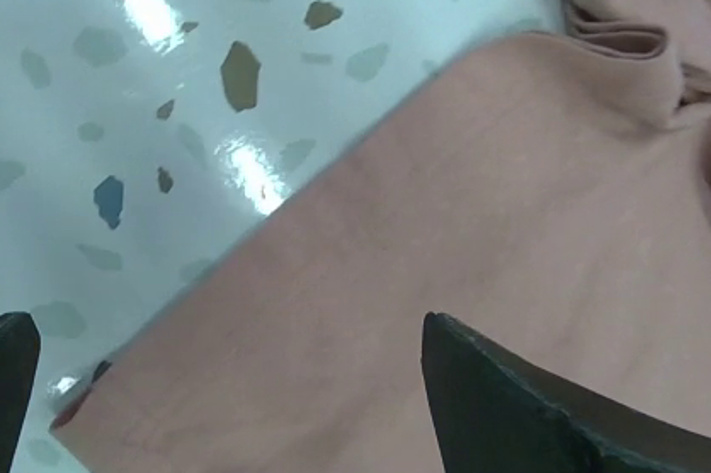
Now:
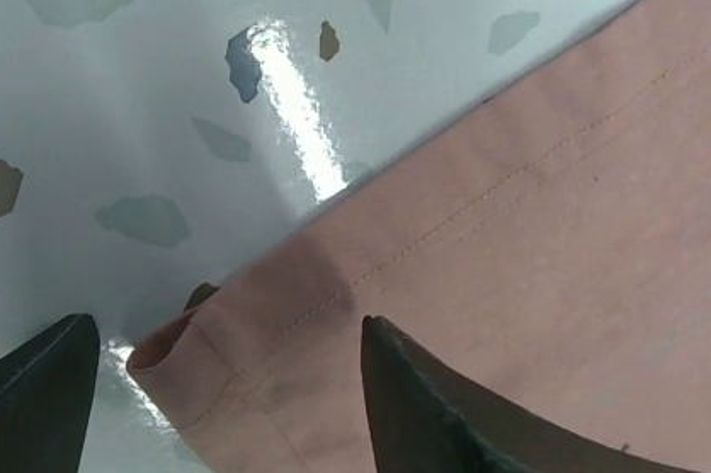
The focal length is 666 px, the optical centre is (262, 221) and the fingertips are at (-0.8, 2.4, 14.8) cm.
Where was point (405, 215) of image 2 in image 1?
[244, 292]
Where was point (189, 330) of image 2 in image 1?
[92, 394]
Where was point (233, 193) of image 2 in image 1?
[114, 292]
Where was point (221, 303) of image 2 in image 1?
[115, 372]
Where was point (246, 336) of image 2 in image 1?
[137, 395]
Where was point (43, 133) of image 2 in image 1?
out of view
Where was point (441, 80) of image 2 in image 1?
[251, 194]
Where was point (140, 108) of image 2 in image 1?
[40, 242]
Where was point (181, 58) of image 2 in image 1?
[63, 205]
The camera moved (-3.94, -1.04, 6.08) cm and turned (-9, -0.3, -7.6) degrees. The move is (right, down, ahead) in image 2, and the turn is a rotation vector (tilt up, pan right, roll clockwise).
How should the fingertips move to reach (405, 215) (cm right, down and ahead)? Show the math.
In image 1: (244, 292)
Lens distortion: small
With the camera's turn undone = (244, 292) rotated by (9, 0.3, 7.6) degrees = (245, 185)
Shift in x = 245 - 405 = -160 px
Pixels from centre = 245 - 262 = -17 px
Depth = (focal length * move right - pixels from centre * move ahead) / shift = (666 * (-3.94) - (-17) * 6.08) / (-160) = (-2624.04 - (-103.36)) / (-160) = -2520.68 / (-160) = 15.8 cm
Right of the camera = (x - centre x) * depth / focal length = (405 - 262) * 15.8 / 666 = 3.4 cm
Down from the camera = (y - centre y) * depth / focal length = (215 - 221) * 15.8 / 666 = -0.1 cm
From the fingertips = (right, down, depth) - fingertips = (3.4, -0.1, 15.8) - (-0.8, 2.4, 14.8) = (4.2, -2.5, 1.0) cm
Between the fingers? no
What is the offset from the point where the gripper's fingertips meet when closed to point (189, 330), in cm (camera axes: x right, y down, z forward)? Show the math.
In image 1: (92, 394)
Lens distortion: small
With the camera's turn undone = (92, 394) rotated by (9, 0.3, 7.6) degrees = (86, 263)
Shift in x = 86 - 189 = -103 px
Pixels from centre = 86 - 262 = -176 px
Depth = (focal length * move right - pixels from centre * move ahead) / shift = (666 * (-3.94) - (-176) * 6.08) / (-103) = (-2624.04 - (-1070.08)) / (-103) = -1553.96 / (-103) = 15.1 cm
Right of the camera = (x - centre x) * depth / focal length = (189 - 262) * 15.1 / 666 = -1.7 cm
Down from the camera = (y - centre y) * depth / focal length = (330 - 221) * 15.1 / 666 = 2.5 cm
From the fingertips = (right, down, depth) - fingertips = (-1.7, 2.5, 15.1) - (-0.8, 2.4, 14.8) = (-0.9, 0.1, 0.3) cm
Between the fingers? yes
